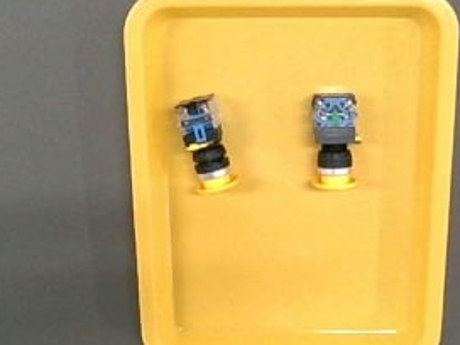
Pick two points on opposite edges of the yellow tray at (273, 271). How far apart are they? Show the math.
Physical size: about 26.1 cm
Edge pixels: (132, 179), (449, 179)
Apparent size = 449 - 132 = 317 px
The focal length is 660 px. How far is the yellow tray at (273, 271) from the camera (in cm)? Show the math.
Depth = focal length * physical size / apparent size = 660 * 26.1 / 317 = 54.3 cm
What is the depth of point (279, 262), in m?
0.59
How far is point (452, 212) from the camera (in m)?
0.57
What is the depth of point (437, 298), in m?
0.56
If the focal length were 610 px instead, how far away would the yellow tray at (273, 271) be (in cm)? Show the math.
Depth = focal length * physical size / apparent size = 610 * 26.1 / 317 = 50.2 cm
